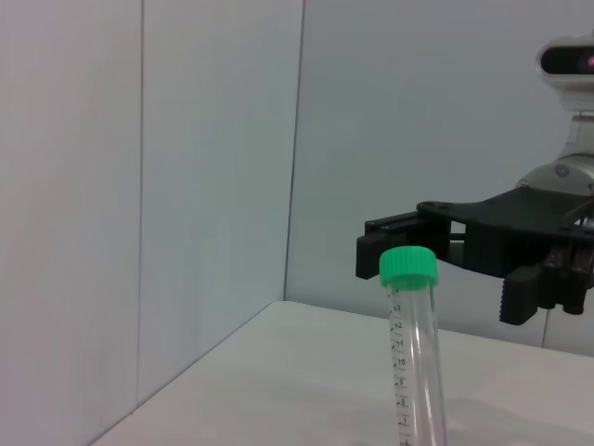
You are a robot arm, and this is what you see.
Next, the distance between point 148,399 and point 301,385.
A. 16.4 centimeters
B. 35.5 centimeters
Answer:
A
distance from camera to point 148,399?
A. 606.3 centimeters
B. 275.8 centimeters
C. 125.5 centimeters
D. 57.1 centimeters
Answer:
D
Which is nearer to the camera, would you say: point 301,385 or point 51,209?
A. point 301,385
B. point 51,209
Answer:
B
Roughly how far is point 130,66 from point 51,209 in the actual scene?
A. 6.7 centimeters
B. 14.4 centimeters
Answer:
B
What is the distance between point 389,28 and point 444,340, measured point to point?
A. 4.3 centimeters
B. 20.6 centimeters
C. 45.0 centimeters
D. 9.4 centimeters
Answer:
C
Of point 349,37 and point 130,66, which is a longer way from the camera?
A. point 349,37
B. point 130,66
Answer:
A
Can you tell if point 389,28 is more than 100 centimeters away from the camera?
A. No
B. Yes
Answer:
A
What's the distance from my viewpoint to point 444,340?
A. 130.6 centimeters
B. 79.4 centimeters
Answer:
B
